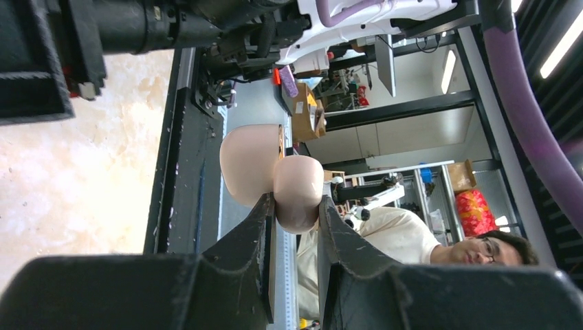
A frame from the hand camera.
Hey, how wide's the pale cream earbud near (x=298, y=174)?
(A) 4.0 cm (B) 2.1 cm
(B) 2.1 cm
